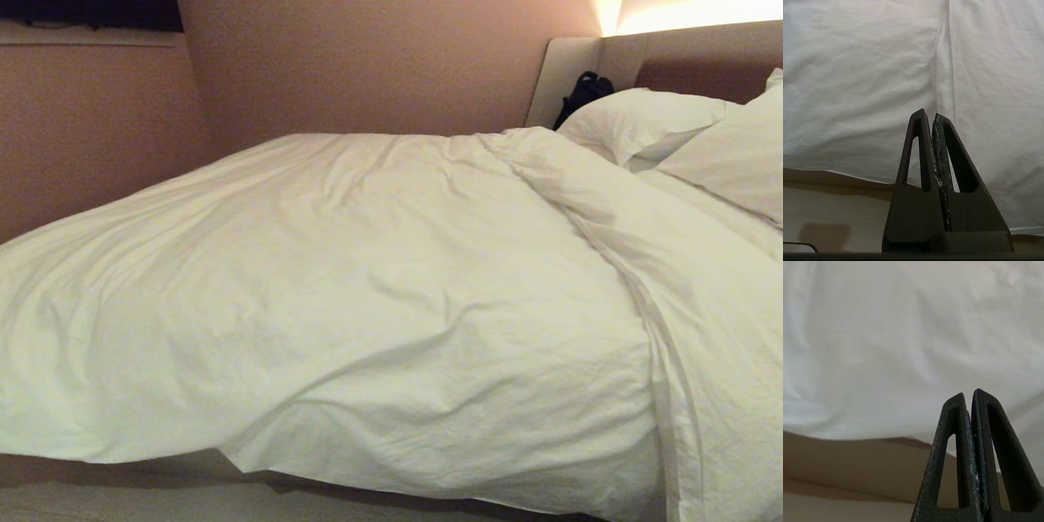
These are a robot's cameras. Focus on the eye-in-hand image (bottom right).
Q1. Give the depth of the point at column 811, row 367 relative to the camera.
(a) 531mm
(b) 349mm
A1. a

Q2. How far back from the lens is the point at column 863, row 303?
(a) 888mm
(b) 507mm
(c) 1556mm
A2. b

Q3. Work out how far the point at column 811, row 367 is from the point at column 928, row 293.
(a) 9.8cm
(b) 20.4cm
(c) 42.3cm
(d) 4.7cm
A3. b

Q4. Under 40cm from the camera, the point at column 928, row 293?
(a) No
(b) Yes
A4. a

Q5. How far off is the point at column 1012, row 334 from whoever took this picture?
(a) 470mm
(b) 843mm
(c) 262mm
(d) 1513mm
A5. a

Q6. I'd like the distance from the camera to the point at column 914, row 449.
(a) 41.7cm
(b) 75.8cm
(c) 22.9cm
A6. b

